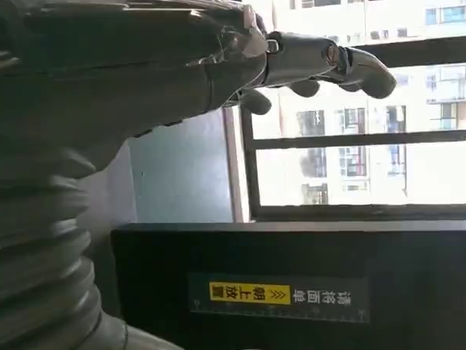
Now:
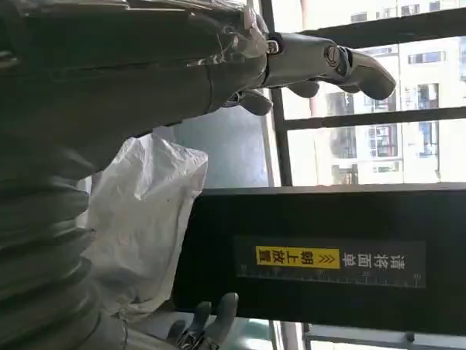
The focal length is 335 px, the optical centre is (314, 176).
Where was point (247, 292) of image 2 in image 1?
[199, 328]
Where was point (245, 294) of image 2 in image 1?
[196, 330]
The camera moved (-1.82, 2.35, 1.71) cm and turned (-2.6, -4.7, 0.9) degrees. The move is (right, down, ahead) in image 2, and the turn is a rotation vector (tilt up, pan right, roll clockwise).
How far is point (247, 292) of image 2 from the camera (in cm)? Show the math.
Match in image 1: (199, 328)
Lens distortion: small
Corrected for the turn = (199, 328) rotated by (2.6, 4.7, -0.9) degrees = (233, 308)
Parallax in y = 308 − 292 = 16 px
Pixels from centre = 308 − 176 = 132 px
Depth = (focal length × move down − pixels from centre × move ahead) ÷ parallax = (335 × 2.35 − 132 × 1.71) ÷ 16 = (787.25 − 225.72) ÷ 16 = 561.53 ÷ 16 = 35.1 cm
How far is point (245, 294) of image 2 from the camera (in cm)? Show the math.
Match in image 1: (196, 330)
Lens distortion: small
Corrected for the turn = (196, 330) rotated by (2.6, 4.7, -0.9) degrees = (230, 310)
Parallax in y = 310 − 294 = 16 px
Pixels from centre = 310 − 176 = 134 px
Depth = (focal length × move down − pixels from centre × move ahead) ÷ parallax = (335 × 2.35 − 134 × 1.71) ÷ 16 = (787.25 − 229.14) ÷ 16 = 558.11 ÷ 16 = 34.9 cm
